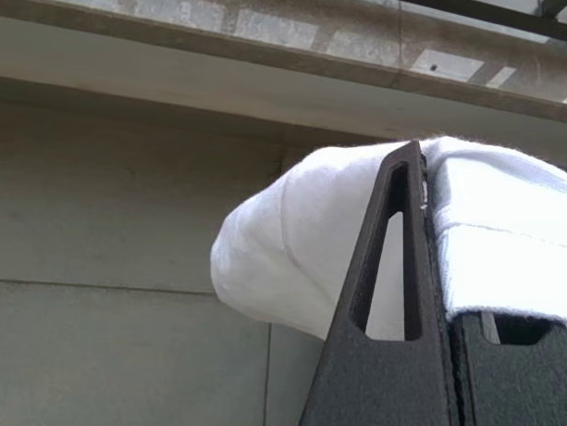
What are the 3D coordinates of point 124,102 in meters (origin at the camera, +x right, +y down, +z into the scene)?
(-0.224, -0.160, 0.902)

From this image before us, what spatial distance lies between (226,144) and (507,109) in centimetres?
44.4

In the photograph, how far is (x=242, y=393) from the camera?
869 millimetres

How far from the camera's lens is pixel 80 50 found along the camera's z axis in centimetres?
76.9

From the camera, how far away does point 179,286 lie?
903 mm

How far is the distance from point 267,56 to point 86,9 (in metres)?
0.204

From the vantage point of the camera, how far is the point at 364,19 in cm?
76.2

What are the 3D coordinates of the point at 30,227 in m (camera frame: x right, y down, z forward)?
(-0.342, 0.018, 0.889)

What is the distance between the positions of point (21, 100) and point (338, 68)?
0.478 meters

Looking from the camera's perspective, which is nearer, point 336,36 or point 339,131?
point 336,36

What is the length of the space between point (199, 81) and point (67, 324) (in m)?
0.368

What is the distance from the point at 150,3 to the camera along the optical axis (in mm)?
700

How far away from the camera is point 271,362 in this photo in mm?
891

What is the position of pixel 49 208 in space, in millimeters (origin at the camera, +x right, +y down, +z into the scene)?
(-322, -7, 902)

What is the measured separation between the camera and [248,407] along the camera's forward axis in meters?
0.864

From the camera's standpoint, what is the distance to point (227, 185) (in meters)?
0.968

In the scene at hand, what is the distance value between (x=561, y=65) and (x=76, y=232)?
0.736 metres

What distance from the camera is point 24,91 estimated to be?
89.1cm

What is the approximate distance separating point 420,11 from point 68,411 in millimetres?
694
